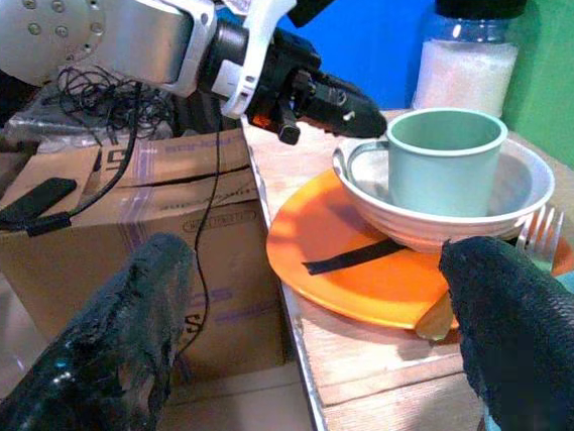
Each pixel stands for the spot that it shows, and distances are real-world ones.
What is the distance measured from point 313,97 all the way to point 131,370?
0.22m

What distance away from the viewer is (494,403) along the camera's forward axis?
0.08 metres

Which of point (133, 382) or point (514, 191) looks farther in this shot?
point (514, 191)

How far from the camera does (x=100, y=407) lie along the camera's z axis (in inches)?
2.41

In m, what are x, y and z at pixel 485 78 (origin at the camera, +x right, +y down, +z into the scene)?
(0.226, -0.156, 0.458)

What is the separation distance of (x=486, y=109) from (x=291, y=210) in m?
0.28

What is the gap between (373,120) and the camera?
0.935 feet

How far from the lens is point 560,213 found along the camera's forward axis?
285 millimetres

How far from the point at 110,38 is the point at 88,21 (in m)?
0.01

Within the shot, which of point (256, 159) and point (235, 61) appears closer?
point (235, 61)

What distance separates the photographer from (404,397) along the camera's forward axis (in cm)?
22.5

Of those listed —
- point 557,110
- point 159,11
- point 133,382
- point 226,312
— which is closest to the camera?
point 133,382

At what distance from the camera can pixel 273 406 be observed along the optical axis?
88.5cm

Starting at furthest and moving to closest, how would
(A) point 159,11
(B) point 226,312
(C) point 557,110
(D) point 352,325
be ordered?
1. (B) point 226,312
2. (C) point 557,110
3. (D) point 352,325
4. (A) point 159,11

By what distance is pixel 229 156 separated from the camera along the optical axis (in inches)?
33.62

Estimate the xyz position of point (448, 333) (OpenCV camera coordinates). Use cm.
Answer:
(10.1, 7.4, 25.1)

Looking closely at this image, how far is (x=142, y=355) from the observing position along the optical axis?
0.231 feet

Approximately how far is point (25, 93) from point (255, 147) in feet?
0.99

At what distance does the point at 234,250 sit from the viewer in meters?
0.77

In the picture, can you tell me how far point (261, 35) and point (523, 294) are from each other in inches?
8.29

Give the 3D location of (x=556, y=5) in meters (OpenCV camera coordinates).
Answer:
(0.281, -0.219, 0.421)

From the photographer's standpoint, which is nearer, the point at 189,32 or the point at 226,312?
the point at 189,32

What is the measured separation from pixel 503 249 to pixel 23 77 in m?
0.24
